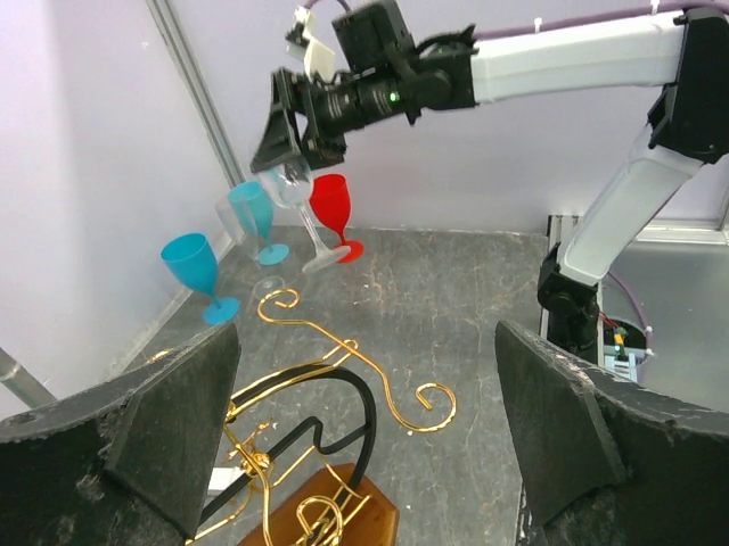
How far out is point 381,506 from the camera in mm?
525

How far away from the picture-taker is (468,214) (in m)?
0.966

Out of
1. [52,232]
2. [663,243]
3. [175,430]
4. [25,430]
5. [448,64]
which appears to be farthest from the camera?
[663,243]

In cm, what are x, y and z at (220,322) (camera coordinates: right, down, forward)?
(-29.1, 9.7, 85.5)

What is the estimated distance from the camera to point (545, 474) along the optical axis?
0.107m

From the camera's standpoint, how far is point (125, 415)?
0.080m

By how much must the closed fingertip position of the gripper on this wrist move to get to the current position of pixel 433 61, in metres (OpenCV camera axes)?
(0.065, -0.232, 0.297)

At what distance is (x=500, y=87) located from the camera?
43.8 centimetres

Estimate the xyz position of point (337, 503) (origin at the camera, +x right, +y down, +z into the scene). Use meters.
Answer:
(-0.040, 0.276, 0.527)

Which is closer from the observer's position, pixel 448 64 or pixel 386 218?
pixel 448 64

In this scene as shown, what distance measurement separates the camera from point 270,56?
866mm

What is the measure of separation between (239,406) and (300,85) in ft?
1.198

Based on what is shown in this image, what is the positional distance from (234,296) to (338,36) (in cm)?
59.1

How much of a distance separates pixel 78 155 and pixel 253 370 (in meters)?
0.457

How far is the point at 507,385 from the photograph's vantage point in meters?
0.135

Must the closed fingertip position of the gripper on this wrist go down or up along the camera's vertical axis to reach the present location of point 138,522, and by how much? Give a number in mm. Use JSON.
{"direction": "down", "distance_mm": 29}

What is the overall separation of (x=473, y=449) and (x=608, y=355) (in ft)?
0.803

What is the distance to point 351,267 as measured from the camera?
2.979ft

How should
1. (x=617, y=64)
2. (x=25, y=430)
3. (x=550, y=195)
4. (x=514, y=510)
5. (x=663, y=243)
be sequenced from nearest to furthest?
(x=25, y=430), (x=617, y=64), (x=514, y=510), (x=663, y=243), (x=550, y=195)

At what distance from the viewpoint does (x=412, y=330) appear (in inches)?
29.33

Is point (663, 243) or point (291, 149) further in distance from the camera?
point (663, 243)

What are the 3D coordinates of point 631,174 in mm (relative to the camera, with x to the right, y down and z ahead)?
(271, -102, 459)

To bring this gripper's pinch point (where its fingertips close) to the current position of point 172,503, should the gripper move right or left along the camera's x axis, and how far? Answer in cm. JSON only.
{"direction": "left", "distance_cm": 4.2}

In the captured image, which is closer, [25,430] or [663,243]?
[25,430]

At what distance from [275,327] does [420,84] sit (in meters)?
0.519

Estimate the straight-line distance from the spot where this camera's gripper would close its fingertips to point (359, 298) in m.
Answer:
0.684

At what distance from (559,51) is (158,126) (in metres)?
0.765
